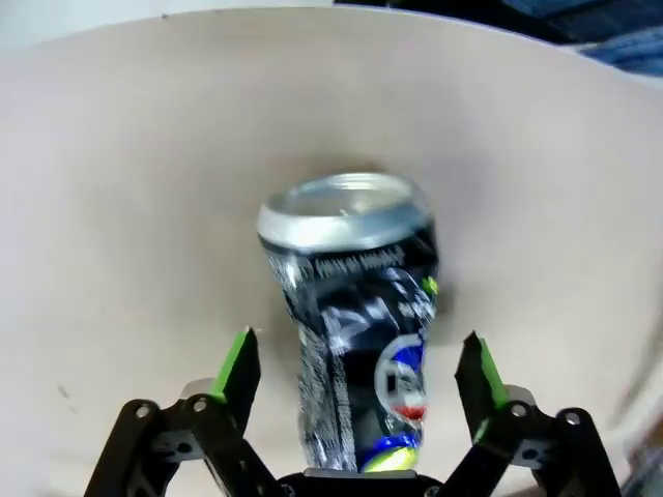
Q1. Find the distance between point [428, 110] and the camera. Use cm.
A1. Somewhere near 12.1 cm.

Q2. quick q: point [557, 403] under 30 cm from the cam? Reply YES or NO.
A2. YES

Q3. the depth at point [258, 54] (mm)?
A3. 110 mm from the camera.

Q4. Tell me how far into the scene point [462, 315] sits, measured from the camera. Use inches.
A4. Looks like 6.1 in.

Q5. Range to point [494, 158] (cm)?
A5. Looks like 12.9 cm.

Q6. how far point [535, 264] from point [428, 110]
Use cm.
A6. Estimated: 8.3 cm.

